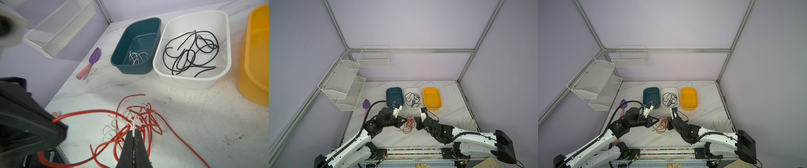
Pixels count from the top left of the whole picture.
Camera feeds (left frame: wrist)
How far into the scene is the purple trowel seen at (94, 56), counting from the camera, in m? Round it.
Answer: 0.54 m
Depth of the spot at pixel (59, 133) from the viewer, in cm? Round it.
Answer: 9 cm
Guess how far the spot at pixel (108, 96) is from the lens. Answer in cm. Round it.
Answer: 36 cm
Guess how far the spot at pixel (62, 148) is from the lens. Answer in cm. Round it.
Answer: 32 cm
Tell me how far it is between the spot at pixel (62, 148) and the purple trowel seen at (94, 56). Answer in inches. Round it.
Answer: 16 in
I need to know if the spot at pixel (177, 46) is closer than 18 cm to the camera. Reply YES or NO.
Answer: NO
